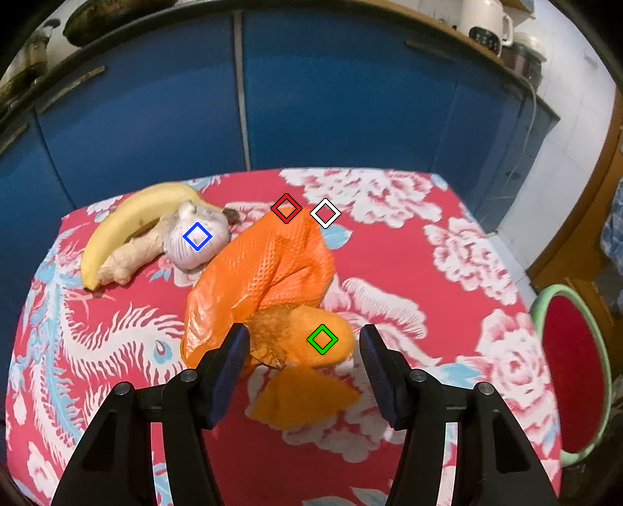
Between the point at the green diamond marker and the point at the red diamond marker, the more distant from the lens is the point at the red diamond marker.
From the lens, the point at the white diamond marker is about 218 mm away.
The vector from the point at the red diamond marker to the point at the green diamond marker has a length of 88 mm.
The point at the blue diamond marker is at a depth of 156 mm.
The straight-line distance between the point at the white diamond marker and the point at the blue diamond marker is 116 mm.
